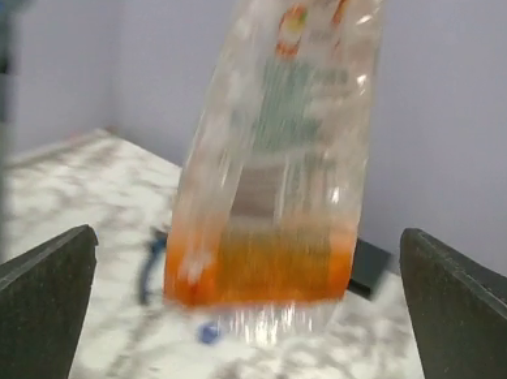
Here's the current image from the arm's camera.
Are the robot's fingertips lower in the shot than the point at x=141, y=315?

No.

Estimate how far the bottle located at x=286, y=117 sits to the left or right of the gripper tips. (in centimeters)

Roughly 1.3 centimetres right.

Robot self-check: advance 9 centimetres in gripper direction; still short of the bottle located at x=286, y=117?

no

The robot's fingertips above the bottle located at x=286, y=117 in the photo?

No.

